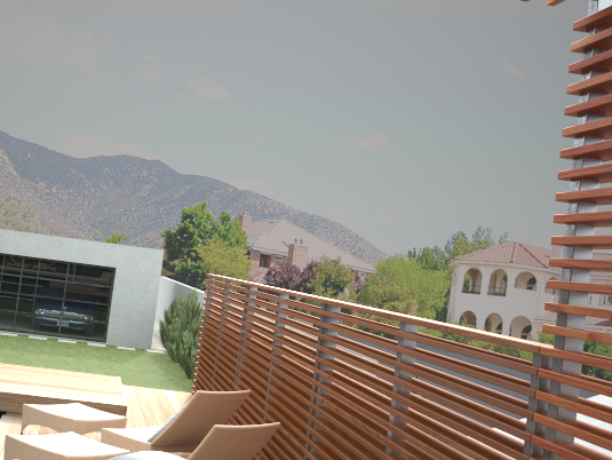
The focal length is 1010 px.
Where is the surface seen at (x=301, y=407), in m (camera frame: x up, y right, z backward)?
(-1.37, -0.04, -7.89)

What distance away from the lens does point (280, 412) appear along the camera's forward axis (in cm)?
873

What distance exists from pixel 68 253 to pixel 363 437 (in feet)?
74.0

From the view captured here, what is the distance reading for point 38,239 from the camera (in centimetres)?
2752

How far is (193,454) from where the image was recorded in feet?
22.6

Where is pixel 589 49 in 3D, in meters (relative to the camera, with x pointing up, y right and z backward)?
(0.70, 1.10, -4.02)

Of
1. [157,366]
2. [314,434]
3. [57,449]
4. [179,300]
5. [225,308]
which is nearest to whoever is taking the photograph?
[314,434]

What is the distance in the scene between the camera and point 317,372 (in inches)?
295

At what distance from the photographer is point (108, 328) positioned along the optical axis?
2789 centimetres

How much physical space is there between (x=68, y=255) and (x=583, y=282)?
24921 mm

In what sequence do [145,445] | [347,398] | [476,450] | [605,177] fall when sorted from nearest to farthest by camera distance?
[605,177]
[476,450]
[347,398]
[145,445]

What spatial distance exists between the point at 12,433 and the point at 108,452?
6.90ft

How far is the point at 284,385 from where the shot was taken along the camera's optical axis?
855cm

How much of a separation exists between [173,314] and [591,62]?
24.0m

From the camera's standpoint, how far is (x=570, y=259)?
12.8 ft

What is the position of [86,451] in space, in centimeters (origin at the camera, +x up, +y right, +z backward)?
(-178, -177, -809)

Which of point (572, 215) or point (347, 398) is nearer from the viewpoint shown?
point (572, 215)

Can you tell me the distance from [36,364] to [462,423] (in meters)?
17.2

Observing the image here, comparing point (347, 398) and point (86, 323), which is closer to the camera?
point (347, 398)

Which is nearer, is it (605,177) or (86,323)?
(605,177)

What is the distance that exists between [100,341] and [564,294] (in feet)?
82.2

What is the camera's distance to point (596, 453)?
377 centimetres

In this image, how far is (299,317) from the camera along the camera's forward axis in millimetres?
8321
